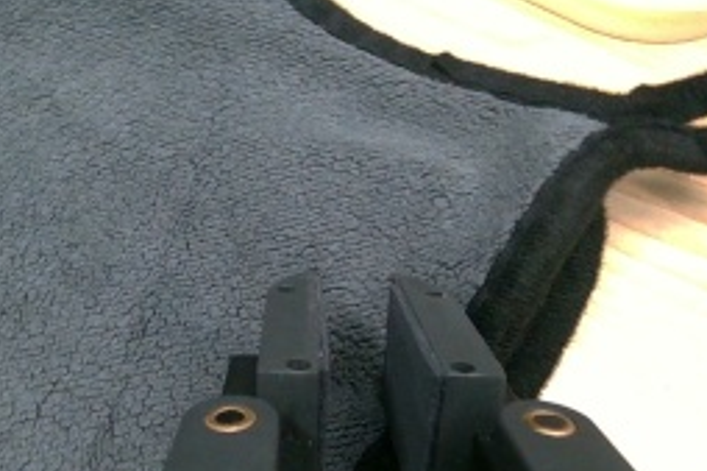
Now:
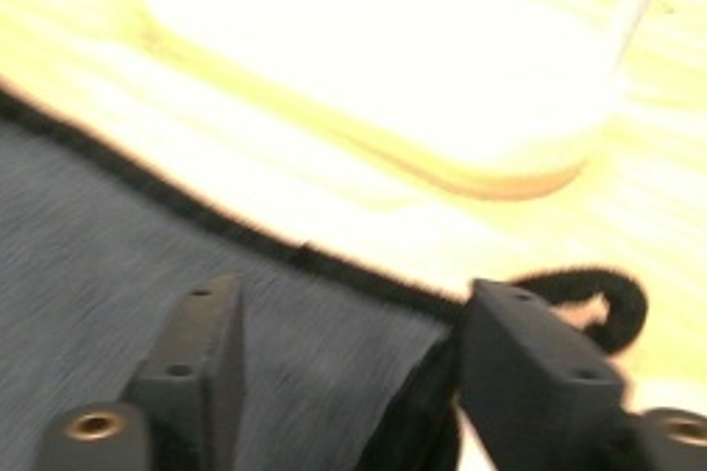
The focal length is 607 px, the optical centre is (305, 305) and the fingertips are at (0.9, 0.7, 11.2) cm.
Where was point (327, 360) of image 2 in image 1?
[467, 164]
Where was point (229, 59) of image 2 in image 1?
out of view
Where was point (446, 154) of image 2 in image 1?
out of view
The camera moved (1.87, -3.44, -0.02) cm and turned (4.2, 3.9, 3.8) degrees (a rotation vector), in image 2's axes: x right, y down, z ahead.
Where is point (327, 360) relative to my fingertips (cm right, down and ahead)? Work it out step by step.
Match in image 1: (467, 164)
Lens distortion: small
With the camera's turn undone = (467, 164) rotated by (-4.2, -3.9, -3.8) degrees = (414, 203)
Disparity in y = 203 - 360 = -157 px
Pixels from centre = 203 - 305 = -102 px
Depth = (focal length · move down - pixels from centre · move ahead) / disparity = (607 · (-3.44) - (-102) · (-0.02)) / (-157) = (-2088.08 - 2.04) / (-157) = -2090.12 / (-157) = 13.3 cm
Right of the camera = (x - centre x) · depth / focal length = (327 - 305) · 13.3 / 607 = 0.5 cm
Down from the camera = (y - centre y) · depth / focal length = (360 - 305) · 13.3 / 607 = 1.2 cm
Offset = (right, down, depth) - fingertips = (0.5, 1.2, 13.3) - (0.9, 0.7, 11.2) = (-0.4, 0.5, 2.1) cm
Is that point where the fingertips would close? no
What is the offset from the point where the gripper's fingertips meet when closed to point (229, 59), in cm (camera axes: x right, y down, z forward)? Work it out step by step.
Match in image 1: out of view, so can't triangulate
Estimated depth ≈ 19.7 cm
Right of the camera = (x - centre x) · depth / focal length = (229 - 305) · 19.7 / 607 = -2.5 cm
Down from the camera = (y - centre y) · depth / focal length = (59 - 305) · 19.7 / 607 = -8.0 cm
Offset = (right, down, depth) - fingertips = (-2.5, -8.0, 19.7) - (0.9, 0.7, 11.2) = (-3.4, -8.7, 8.5) cm
Is that point where the fingertips would close? no
